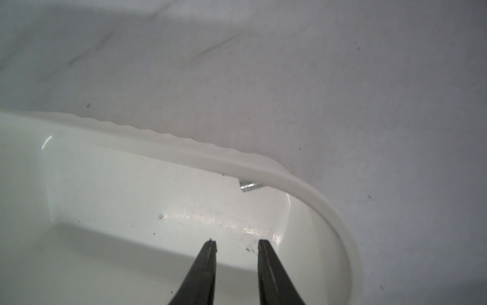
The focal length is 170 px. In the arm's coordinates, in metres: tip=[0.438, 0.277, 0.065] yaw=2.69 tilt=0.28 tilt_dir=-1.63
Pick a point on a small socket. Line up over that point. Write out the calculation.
Small socket: at (248, 187)
Going straight down, the gripper lands at: (244, 209)
Offset right in the picture: about 0.002 m
Offset up in the picture: about 0.018 m
Picture right, in the arm's axes = (cos(yaw), sin(yaw)) = (cos(2.69), sin(2.69)) = (-0.900, 0.436)
Picture up, in the arm's axes = (-sin(yaw), cos(yaw)) = (-0.436, -0.900)
Move = offset right * picture right + offset up * picture up = 0.002 * (-0.900, 0.436) + 0.018 * (-0.436, -0.900) = (-0.010, -0.015) m
New position = tip + move = (0.438, 0.277) + (-0.010, -0.015) = (0.428, 0.262) m
Distance to move = sqrt((-0.010)^2 + (-0.015)^2) = 0.018 m
Lined up before moving (within 0.02 m)? 0.018 < 0.02, so yes
